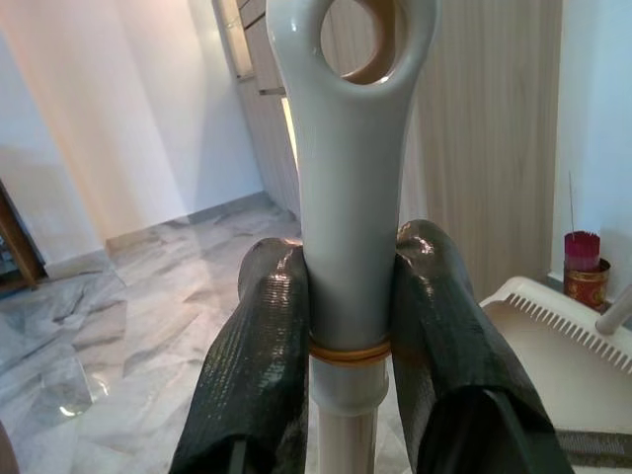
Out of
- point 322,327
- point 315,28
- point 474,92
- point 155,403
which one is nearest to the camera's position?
point 315,28

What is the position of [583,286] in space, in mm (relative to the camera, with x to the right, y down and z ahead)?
(661, 127, 1004)

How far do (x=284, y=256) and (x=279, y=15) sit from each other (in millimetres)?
44

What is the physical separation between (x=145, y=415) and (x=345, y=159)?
127.0cm

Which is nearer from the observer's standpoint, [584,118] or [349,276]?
[349,276]

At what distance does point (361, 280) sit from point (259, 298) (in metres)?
0.022

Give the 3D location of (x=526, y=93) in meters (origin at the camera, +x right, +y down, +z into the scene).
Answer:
(0.507, -0.351, 0.979)

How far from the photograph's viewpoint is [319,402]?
10.6cm

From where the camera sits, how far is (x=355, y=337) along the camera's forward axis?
0.088 m

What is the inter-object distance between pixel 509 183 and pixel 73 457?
133.7 cm

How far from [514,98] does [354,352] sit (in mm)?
1060

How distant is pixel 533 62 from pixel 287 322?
112.0cm

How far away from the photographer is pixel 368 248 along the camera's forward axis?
3.09 inches

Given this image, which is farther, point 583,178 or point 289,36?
point 583,178

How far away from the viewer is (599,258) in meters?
1.024

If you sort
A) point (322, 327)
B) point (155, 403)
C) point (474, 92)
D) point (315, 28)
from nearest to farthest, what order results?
point (315, 28) → point (322, 327) → point (474, 92) → point (155, 403)

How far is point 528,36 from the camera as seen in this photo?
93.1 cm

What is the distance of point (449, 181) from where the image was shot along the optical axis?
38.36 inches

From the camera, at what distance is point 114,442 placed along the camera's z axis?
1.053 metres

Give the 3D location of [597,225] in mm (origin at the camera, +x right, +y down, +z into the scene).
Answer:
(723, -28, 1039)

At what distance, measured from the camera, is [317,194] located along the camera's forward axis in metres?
0.076

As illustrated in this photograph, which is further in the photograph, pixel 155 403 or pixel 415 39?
pixel 155 403

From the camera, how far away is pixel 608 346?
43.2 cm
